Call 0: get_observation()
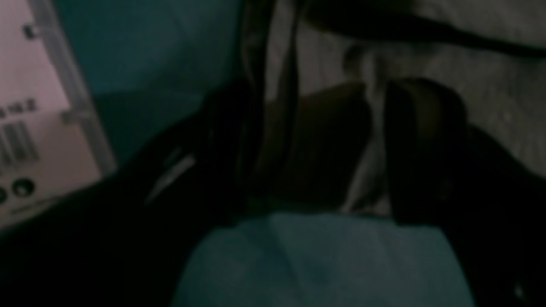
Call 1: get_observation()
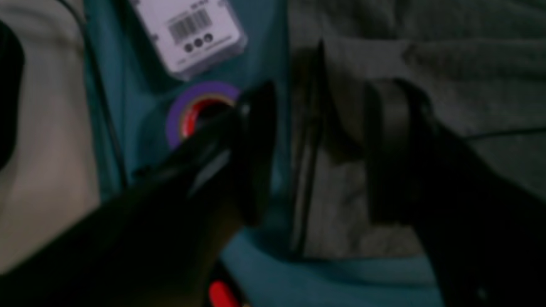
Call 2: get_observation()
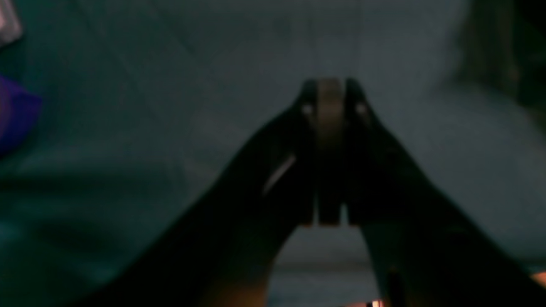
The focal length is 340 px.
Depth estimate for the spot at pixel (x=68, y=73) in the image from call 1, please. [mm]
235 millimeters

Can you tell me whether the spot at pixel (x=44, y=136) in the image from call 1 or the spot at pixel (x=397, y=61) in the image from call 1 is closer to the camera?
The spot at pixel (x=397, y=61) in the image from call 1

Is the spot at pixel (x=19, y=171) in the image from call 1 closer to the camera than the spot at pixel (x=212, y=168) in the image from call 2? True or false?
False

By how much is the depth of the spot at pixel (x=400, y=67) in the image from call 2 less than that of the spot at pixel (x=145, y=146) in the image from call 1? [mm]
30 millimeters

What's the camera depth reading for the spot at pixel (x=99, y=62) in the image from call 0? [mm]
110 millimeters

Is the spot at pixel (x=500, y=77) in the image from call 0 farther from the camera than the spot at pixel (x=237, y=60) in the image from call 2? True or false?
False

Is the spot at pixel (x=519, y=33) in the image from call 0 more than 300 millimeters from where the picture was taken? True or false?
False

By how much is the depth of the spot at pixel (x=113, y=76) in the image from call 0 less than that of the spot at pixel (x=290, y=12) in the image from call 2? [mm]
90 millimeters

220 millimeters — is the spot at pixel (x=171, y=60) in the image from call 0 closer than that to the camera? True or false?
True

